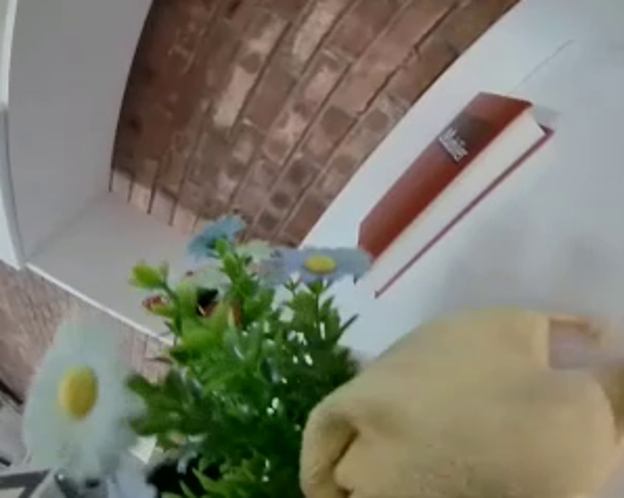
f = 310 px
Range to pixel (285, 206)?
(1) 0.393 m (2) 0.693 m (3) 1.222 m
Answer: 2
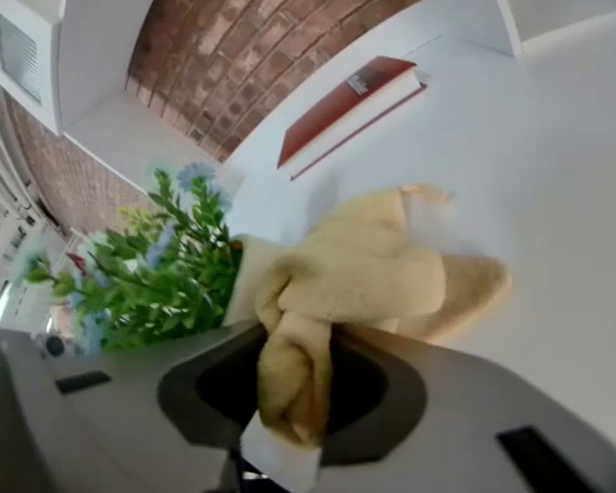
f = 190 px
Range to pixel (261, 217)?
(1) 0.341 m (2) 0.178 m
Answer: 1
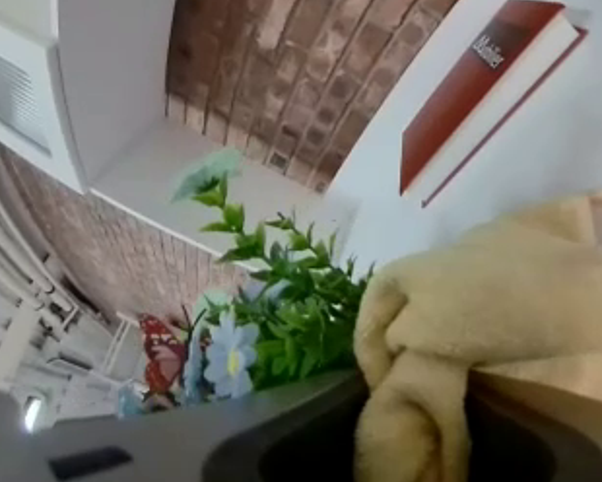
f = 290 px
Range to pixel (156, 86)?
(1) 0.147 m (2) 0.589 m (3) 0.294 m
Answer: 2
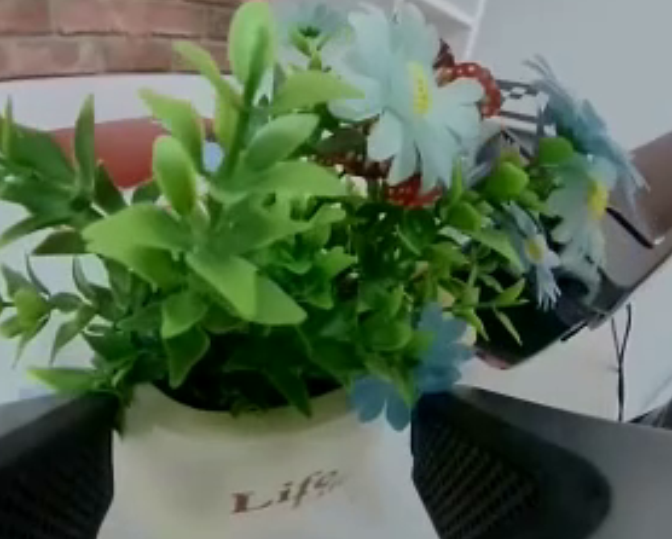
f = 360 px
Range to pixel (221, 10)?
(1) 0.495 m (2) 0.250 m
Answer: 1
